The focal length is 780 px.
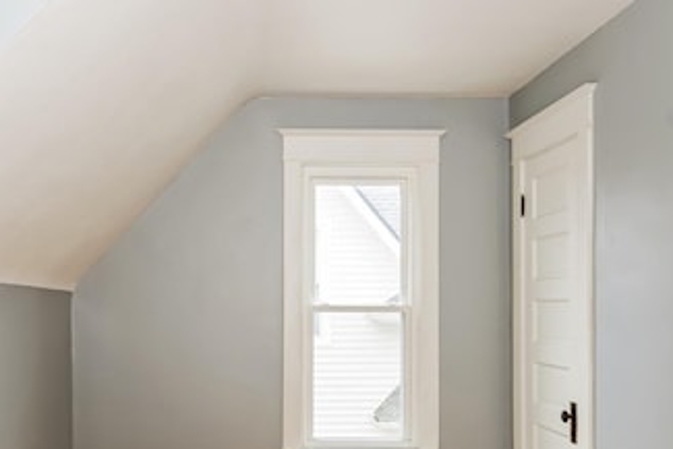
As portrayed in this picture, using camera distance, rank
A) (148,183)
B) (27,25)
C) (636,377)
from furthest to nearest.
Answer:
(148,183)
(636,377)
(27,25)

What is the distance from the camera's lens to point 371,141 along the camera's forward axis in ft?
14.5

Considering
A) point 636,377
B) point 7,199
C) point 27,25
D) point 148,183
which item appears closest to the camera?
point 27,25

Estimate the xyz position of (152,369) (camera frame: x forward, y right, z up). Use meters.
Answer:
(4.19, -1.03, -0.80)

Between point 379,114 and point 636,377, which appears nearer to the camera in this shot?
point 636,377

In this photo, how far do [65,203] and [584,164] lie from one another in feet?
7.12

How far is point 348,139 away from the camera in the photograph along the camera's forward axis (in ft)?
14.4

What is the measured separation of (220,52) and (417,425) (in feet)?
7.52

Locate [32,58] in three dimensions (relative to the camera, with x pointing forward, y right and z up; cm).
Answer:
(195, -77, 42)

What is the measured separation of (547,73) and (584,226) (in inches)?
35.8

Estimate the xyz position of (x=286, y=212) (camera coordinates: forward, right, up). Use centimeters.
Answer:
(433, -28, 6)

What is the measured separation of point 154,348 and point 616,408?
7.80ft

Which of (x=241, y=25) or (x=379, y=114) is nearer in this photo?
(x=241, y=25)

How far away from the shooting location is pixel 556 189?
3838 millimetres

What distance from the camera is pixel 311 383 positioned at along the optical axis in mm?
4293

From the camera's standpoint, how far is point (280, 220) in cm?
433

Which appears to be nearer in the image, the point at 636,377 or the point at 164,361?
the point at 636,377

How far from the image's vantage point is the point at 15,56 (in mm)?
1876

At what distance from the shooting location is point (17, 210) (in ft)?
8.56

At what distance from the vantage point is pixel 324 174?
4.39 m

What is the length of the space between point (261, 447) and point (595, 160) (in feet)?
7.41

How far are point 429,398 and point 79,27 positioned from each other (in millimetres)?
2950

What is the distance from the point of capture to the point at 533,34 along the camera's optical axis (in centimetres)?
347
